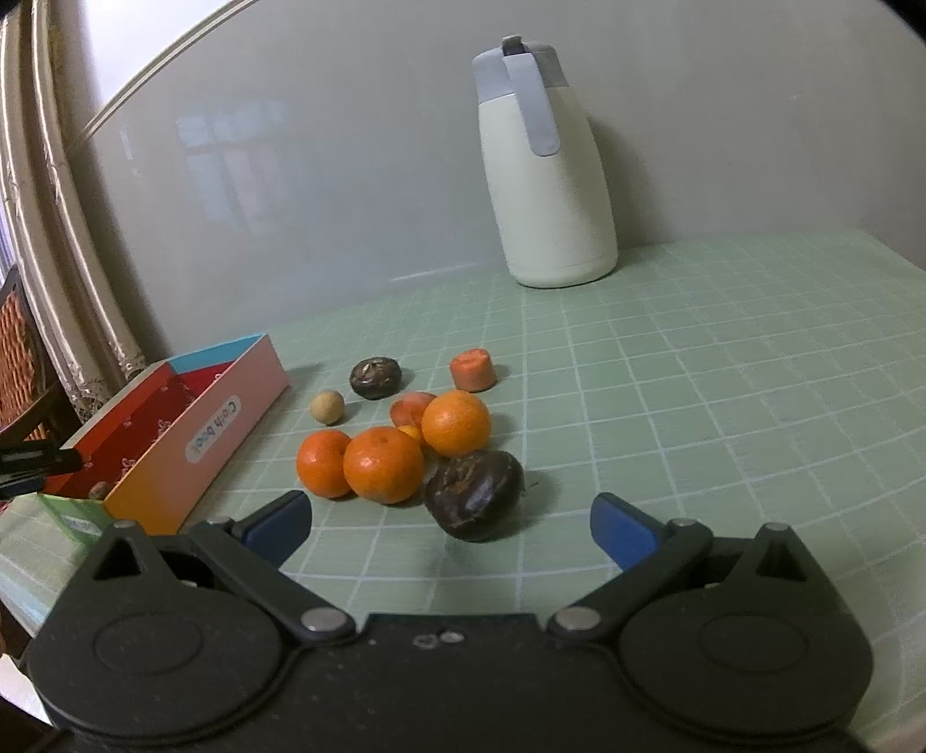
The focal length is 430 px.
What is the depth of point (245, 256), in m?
0.625
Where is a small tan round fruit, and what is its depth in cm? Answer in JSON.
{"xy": [326, 406], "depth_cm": 31.1}
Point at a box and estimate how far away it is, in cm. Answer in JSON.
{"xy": [168, 432], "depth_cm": 25.7}
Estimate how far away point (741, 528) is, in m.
0.147
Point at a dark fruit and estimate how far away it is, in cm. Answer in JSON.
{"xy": [470, 495], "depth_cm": 18.1}
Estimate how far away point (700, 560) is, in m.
0.074
